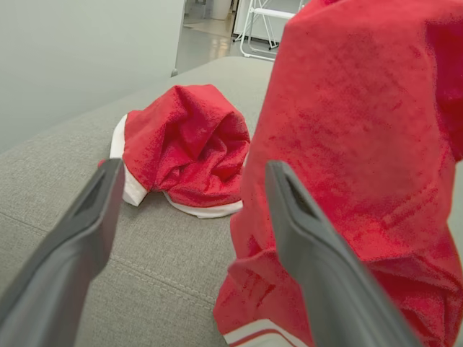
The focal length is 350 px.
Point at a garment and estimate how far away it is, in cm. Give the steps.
Position in the image: (179, 142)
Edges: (172, 205), (186, 85)
Size in the image = sqrt((186 - 172)**2 + (205 - 85)**2) = 121 px
Actual size ~ 11.8 cm
Depth = focal length * actual size / size in the image = 350 * 11.8 / 121 = 34.1 cm
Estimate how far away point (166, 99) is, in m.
0.344
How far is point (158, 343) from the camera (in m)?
0.293
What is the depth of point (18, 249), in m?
0.342
